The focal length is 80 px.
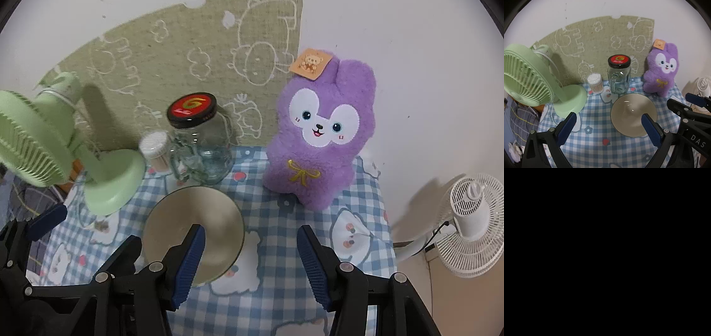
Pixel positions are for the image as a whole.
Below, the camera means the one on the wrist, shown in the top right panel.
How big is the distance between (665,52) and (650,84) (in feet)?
0.448

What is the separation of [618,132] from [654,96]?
19.8 centimetres

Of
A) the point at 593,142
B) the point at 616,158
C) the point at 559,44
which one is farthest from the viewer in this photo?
the point at 559,44

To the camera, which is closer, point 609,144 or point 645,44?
point 609,144

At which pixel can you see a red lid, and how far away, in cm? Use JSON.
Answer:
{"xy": [619, 60], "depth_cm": 22.6}

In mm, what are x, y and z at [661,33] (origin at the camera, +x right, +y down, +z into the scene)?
(203, -219, 195)

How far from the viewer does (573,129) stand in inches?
9.38

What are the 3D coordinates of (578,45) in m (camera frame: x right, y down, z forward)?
(-0.111, -0.164, 0.243)

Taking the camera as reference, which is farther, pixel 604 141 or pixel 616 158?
pixel 604 141

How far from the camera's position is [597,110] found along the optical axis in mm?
281

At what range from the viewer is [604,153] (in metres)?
0.181

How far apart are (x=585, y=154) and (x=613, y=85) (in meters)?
0.251

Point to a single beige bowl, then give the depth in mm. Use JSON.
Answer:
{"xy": [628, 111], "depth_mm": 228}

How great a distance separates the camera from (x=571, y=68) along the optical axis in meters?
0.318

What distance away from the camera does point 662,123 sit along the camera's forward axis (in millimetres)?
210

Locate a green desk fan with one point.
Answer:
(529,77)

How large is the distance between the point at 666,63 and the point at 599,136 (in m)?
0.328

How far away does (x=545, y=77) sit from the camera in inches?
4.39

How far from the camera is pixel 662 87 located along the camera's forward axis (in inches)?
9.66

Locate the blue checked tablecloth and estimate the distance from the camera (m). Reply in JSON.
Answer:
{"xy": [594, 116], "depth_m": 0.266}

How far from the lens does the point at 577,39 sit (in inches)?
8.80
